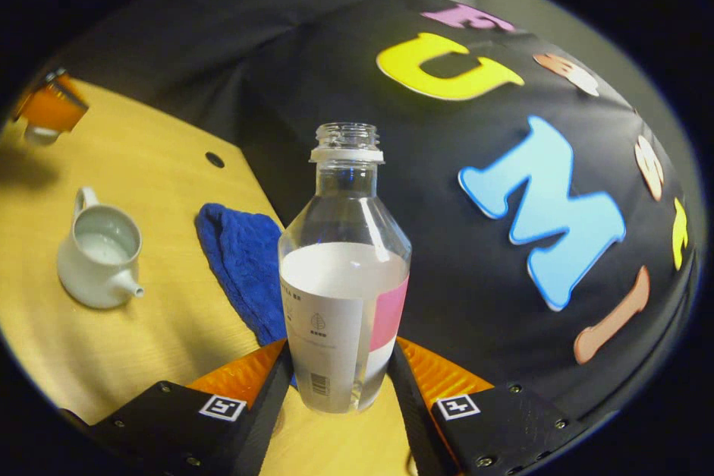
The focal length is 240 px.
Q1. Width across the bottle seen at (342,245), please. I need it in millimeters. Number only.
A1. 51

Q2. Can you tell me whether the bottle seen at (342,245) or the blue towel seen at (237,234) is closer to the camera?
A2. bottle

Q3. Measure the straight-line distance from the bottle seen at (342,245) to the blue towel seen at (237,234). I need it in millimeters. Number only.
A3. 313

